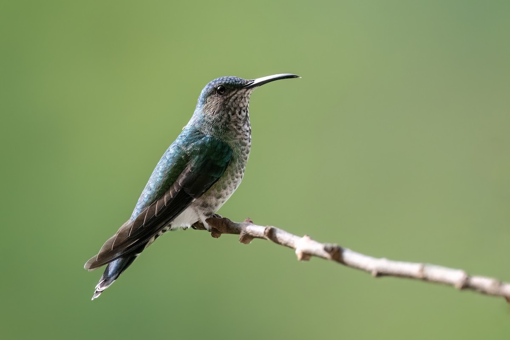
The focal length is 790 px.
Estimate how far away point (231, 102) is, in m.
0.29
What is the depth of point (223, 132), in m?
0.29
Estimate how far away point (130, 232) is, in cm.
26.4
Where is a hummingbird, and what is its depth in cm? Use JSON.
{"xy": [188, 174], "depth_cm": 27.7}
